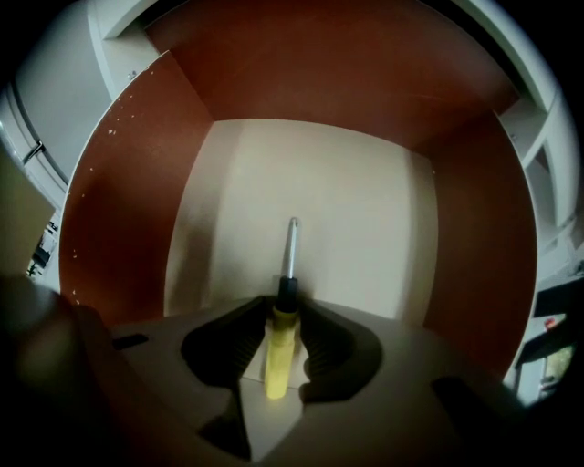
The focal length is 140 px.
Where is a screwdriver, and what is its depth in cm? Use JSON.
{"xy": [277, 351], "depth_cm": 9.3}
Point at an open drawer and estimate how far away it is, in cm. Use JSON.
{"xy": [348, 201], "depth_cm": 11.3}
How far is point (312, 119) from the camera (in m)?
0.121
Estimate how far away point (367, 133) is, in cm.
12.0
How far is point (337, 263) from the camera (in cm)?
10.8
